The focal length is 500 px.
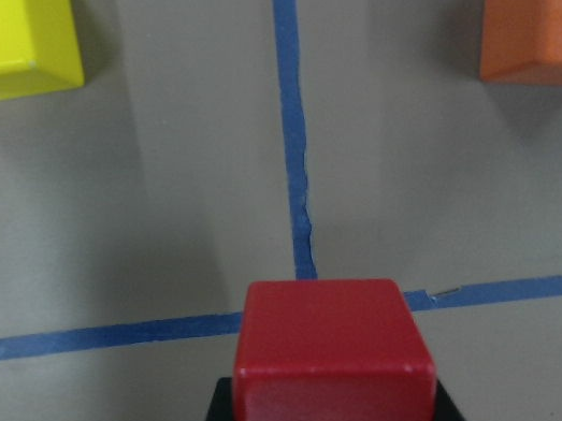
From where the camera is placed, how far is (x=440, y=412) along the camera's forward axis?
130 mm

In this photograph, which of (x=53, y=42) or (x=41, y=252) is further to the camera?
(x=41, y=252)

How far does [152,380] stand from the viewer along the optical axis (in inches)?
8.85

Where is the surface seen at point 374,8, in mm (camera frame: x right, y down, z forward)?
(40, -86, 213)

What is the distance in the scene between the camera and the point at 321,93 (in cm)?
21.6

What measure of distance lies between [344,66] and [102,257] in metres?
0.134

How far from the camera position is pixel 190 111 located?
0.214 meters

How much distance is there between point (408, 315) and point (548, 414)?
13.8cm

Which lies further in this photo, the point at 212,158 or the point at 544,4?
the point at 212,158

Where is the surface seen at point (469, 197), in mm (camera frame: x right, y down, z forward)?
(84, -6, 223)

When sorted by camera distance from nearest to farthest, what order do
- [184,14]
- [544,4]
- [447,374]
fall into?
1. [544,4]
2. [184,14]
3. [447,374]

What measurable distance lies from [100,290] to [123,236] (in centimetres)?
2.6

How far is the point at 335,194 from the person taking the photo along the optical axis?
22.0 cm

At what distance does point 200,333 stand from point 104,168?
84 millimetres

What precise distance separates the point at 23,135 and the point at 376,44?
15.5 centimetres

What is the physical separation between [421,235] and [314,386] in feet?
0.376

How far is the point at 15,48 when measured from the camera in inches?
6.39

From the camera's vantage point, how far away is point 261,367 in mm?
129

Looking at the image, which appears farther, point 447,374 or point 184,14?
point 447,374

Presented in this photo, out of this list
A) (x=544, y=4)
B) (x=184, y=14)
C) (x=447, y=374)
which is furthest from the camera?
(x=447, y=374)

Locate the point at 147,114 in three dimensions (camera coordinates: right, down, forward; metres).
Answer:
(-0.056, -0.041, 0.213)

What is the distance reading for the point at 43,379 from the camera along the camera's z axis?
0.223m

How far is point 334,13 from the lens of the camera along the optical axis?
0.213 meters
